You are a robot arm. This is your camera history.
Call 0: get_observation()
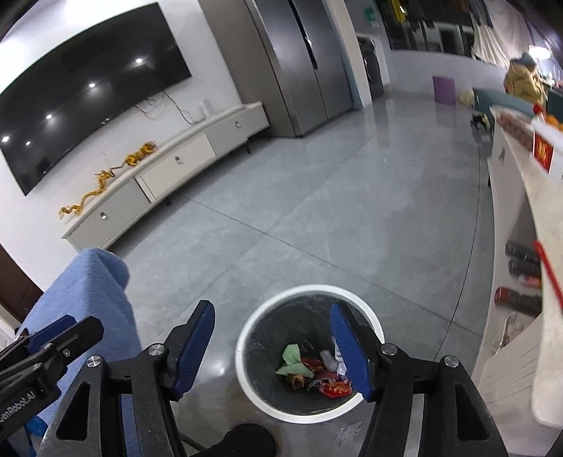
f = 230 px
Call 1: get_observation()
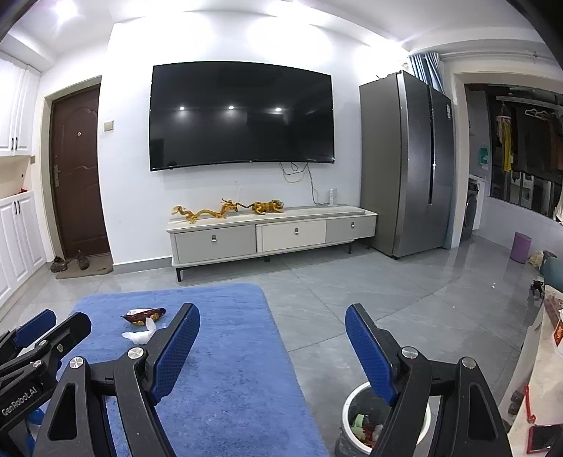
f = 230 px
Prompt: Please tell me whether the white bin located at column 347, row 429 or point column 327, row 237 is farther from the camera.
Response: point column 327, row 237

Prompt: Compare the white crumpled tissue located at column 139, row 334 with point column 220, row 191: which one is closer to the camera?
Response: white crumpled tissue located at column 139, row 334

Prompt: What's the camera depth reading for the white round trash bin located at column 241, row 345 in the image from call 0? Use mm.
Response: 357

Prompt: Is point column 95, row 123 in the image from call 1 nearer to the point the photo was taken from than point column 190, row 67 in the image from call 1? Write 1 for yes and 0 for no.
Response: 0

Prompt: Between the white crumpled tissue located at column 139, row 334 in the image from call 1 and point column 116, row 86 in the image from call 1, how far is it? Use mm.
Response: 1913

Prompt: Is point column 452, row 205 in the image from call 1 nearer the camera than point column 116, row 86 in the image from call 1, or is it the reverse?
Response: point column 116, row 86 in the image from call 1

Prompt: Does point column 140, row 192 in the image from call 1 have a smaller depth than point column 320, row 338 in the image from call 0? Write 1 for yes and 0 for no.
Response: 0

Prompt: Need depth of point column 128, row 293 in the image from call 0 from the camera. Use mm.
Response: 952

